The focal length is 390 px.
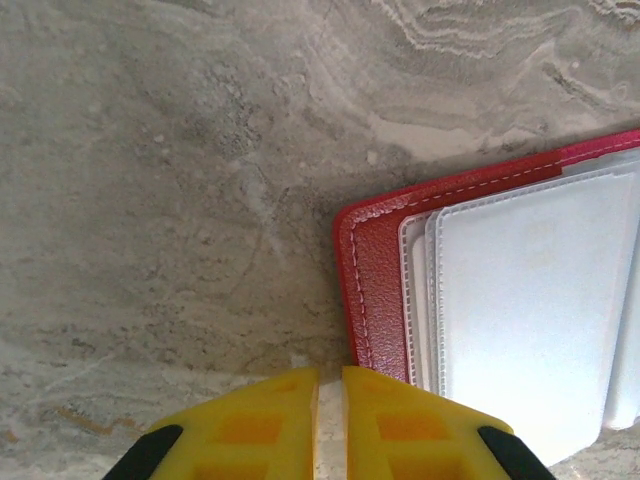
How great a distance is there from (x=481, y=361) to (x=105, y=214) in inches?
3.67

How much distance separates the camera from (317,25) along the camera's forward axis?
0.231 feet

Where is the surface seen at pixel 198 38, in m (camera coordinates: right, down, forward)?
(-0.021, -0.034, 0.066)

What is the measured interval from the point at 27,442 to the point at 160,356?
0.032 meters

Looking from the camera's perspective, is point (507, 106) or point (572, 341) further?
point (572, 341)

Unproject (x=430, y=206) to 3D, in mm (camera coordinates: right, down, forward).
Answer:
(23, -7, 85)

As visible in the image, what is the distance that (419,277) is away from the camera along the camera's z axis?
90 mm

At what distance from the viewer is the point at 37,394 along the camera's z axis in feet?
0.254

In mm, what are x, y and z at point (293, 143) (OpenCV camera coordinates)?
(-6, -19, 76)

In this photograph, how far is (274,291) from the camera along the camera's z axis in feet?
0.281

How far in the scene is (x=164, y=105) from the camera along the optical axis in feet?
0.221

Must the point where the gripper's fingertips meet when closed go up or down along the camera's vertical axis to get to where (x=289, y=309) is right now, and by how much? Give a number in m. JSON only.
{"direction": "up", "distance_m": 0.020}

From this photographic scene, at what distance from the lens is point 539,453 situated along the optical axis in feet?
0.395

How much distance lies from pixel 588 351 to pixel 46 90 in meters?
0.141

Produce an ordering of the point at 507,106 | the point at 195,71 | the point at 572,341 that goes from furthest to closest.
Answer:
1. the point at 572,341
2. the point at 507,106
3. the point at 195,71

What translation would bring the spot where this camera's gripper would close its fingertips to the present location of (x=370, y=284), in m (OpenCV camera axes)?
(0.009, -0.025, -0.006)

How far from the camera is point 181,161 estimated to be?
71 mm

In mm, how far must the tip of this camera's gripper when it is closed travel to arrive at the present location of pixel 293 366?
10

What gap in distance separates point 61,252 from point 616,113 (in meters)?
0.128

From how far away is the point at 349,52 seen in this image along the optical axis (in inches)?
2.89

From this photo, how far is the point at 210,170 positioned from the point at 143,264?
22mm

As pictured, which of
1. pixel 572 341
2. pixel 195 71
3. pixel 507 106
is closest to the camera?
pixel 195 71

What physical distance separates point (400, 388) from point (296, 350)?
0.027m

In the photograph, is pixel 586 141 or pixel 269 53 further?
pixel 586 141

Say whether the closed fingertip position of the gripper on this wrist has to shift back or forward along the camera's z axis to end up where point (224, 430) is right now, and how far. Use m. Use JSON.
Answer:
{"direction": "back", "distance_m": 0.027}

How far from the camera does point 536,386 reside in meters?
0.110

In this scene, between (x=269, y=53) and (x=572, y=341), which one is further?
(x=572, y=341)
